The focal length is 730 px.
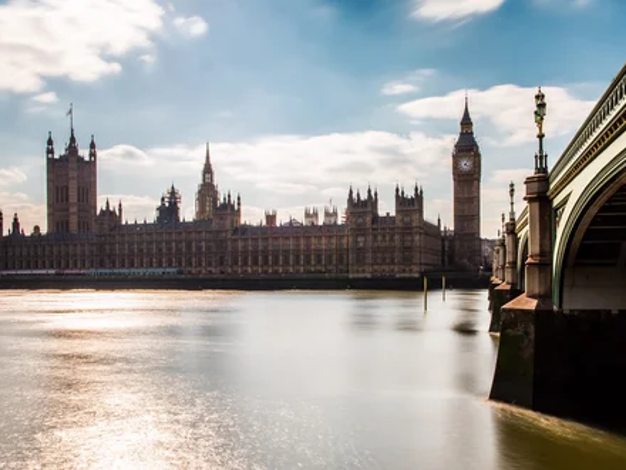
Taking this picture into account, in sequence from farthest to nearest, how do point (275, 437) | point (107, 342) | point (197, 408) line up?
point (107, 342), point (197, 408), point (275, 437)

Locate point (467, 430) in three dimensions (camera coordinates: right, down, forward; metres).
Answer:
(3.66, 4.63, 17.21)

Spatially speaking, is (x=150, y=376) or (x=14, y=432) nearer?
(x=14, y=432)

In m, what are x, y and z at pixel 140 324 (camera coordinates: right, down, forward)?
(-11.27, 5.81, 48.46)

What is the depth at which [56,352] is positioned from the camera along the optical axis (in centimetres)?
3339

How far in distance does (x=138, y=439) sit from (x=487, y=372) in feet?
41.3

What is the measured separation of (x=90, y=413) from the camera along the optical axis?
20.3 m

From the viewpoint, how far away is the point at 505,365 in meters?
18.6

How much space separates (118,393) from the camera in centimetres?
2307

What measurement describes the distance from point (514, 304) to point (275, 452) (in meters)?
7.50

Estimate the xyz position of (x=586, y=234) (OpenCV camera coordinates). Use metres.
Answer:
(7.58, -0.02, 19.95)

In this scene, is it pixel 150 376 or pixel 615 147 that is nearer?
pixel 615 147

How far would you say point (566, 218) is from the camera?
18281mm

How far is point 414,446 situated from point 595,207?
7.05m

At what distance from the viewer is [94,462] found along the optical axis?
15.8 metres

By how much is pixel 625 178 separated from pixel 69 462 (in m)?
13.0

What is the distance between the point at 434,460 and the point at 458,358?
13.9m

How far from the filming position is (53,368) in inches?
1121

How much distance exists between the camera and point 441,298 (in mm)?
77070

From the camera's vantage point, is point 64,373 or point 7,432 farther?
point 64,373

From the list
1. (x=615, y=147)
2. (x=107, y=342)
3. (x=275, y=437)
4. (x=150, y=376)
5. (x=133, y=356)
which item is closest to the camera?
(x=615, y=147)

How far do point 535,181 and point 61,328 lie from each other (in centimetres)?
3379

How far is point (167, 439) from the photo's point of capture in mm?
17508
